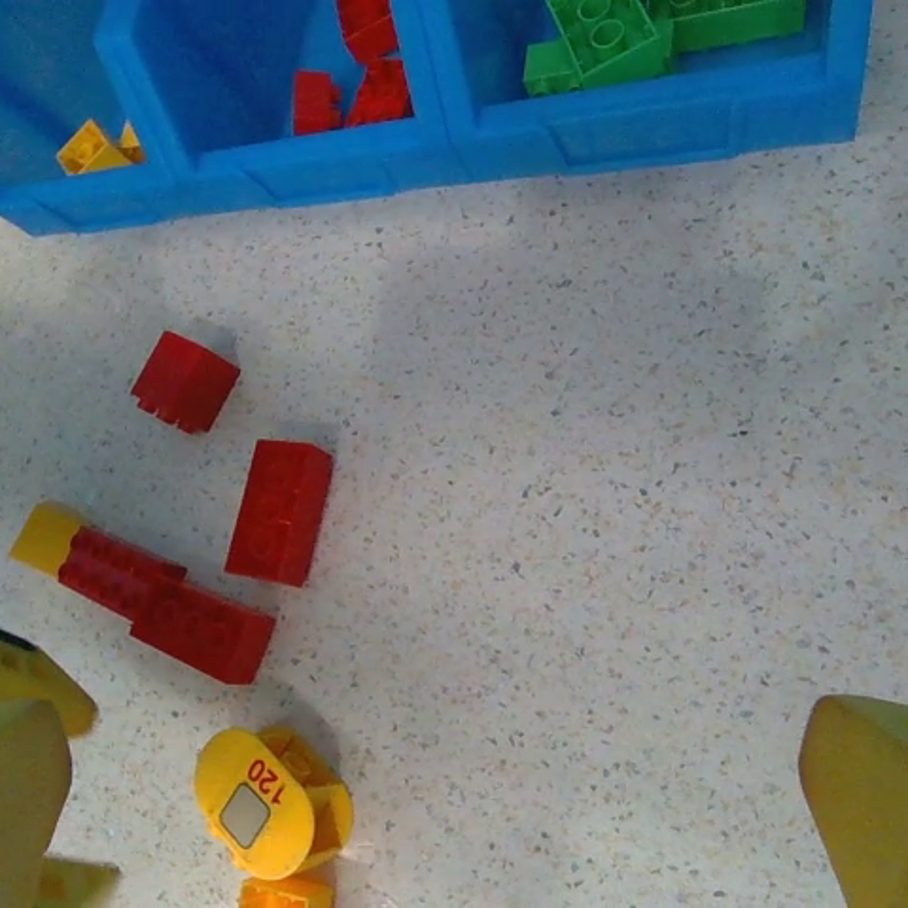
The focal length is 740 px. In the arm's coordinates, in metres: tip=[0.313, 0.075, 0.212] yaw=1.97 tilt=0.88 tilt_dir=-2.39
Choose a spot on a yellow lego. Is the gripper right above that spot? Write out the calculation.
Yellow lego: at (277, 804)
Spot straight below the gripper: (647, 730)
Error right in the image ≈ -0.138 m
Error up in the image ≈ -0.025 m
Image right, in the arm's axes = (cos(yaw), sin(yaw)) = (cos(1.97), sin(1.97)) = (-0.389, 0.921)
Image up, in the arm's axes = (-sin(yaw), cos(yaw)) = (-0.921, -0.389)
Move = error right × image right + error up × image up = -0.138 × (-0.389, 0.921) + (-0.025) × (-0.921, -0.389) = (0.077, -0.117) m
New position = tip + move = (0.313, 0.075) + (0.077, -0.117) = (0.390, -0.042) m
Length of the move = √(0.077² + (-0.117)²) = 0.140 m
Lined up (within 0.02 m)? 0.140 ≥ 0.02, so no
